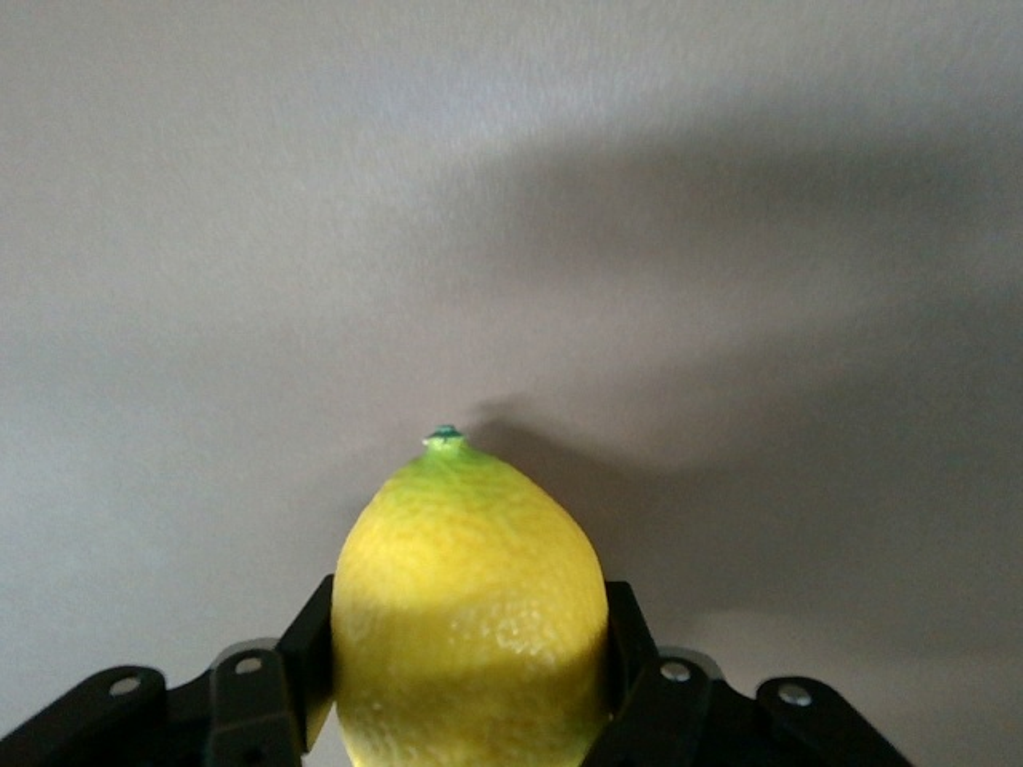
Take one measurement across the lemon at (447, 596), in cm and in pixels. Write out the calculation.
True size ≈ 5.8 cm
Opposite edges: (333, 596), (605, 596)
Size in pixels = 605 − 333 = 272 px
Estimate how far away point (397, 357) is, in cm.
15.8
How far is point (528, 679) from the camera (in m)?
0.117
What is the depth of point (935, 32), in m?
0.116
